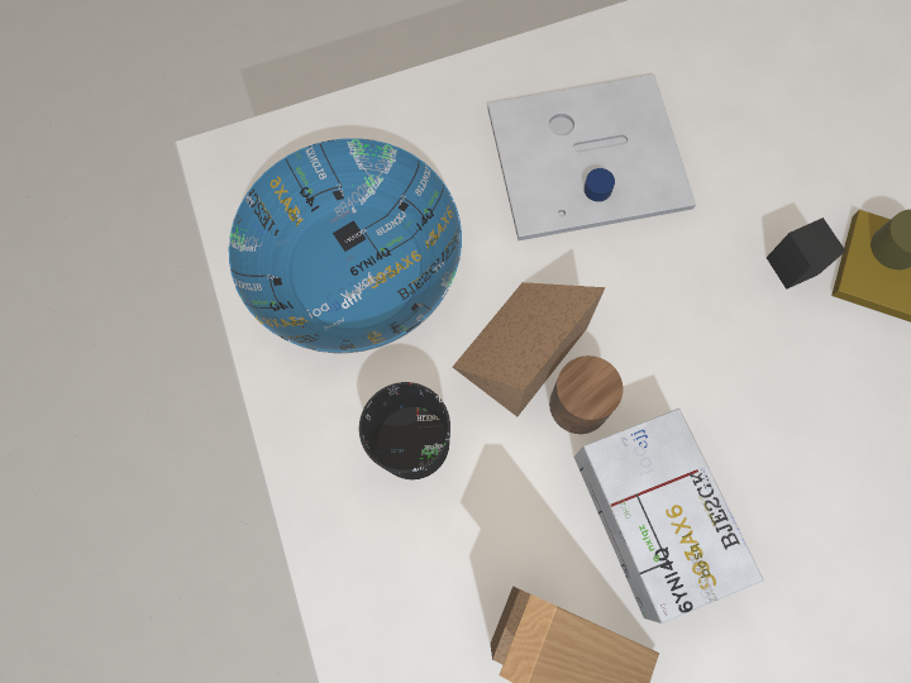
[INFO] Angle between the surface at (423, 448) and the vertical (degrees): 90
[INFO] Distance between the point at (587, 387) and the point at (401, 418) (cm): 14
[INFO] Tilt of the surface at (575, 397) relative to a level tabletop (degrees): 0
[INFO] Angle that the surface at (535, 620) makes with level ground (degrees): 31
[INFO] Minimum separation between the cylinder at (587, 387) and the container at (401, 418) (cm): 8
